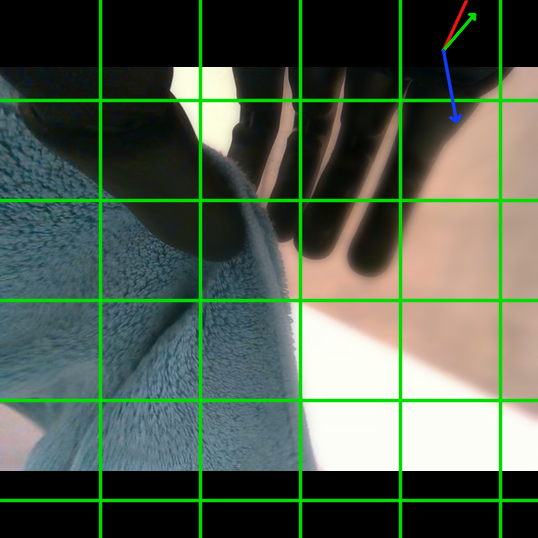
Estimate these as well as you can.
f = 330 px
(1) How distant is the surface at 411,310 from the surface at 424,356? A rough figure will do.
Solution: Roughly 3 inches.
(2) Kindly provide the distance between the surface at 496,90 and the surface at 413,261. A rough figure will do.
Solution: They're about 11 inches apart.
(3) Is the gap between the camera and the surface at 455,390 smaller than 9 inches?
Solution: no
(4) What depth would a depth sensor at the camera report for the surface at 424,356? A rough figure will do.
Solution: The surface at 424,356 sits about 23 inches away.
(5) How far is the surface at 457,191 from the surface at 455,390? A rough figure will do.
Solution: About 12 inches apart.
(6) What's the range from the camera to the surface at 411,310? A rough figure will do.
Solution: About 23 inches from the camera.
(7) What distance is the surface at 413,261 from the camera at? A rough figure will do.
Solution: 23 inches, roughly.
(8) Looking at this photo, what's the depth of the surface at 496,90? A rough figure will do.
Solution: That's 19 inches.
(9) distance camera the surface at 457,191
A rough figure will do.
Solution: The depth is 21 inches.
